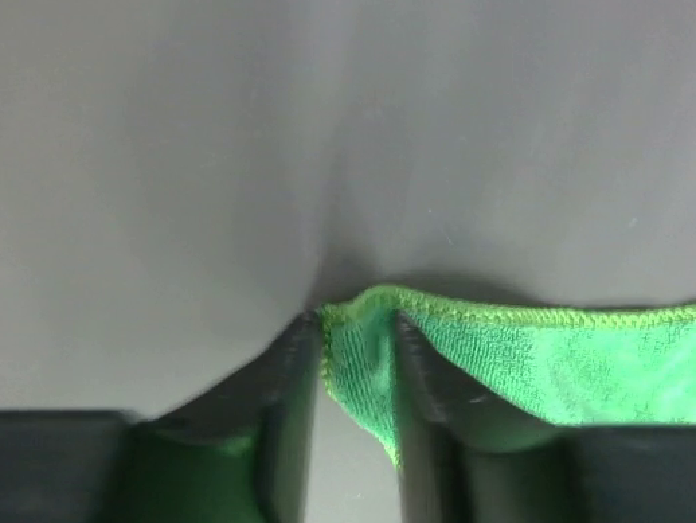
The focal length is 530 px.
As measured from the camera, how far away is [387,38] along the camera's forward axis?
0.12 meters

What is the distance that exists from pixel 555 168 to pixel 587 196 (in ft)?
0.05

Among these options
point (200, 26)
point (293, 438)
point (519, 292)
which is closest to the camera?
point (293, 438)

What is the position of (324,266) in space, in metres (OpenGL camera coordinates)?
(-0.007, -0.001, -0.145)

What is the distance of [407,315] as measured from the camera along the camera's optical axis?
14.8cm

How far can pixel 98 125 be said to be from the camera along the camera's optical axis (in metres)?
0.12

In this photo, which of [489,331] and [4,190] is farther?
[489,331]

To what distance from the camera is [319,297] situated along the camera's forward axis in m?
0.15

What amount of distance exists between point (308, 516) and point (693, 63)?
18.3 cm

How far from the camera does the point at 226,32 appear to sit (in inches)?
4.61

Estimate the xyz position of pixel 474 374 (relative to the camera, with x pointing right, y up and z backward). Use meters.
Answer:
(0.038, -0.034, -0.159)

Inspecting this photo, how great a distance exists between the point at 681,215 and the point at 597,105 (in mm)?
48

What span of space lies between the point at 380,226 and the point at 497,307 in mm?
45

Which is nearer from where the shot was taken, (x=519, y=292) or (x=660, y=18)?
(x=660, y=18)

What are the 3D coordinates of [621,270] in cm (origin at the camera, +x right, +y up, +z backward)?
(8.5, -0.3, -16.2)

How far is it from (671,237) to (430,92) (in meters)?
0.09

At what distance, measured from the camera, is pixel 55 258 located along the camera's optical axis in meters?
0.13

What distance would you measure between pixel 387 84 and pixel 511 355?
88 mm

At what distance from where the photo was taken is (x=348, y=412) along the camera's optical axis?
16.0 cm

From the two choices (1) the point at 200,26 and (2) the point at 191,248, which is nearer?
(1) the point at 200,26

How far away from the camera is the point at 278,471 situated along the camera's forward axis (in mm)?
78

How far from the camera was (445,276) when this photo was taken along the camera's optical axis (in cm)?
15.3

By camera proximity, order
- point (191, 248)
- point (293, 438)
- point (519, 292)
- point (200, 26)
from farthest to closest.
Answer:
point (519, 292) → point (191, 248) → point (200, 26) → point (293, 438)
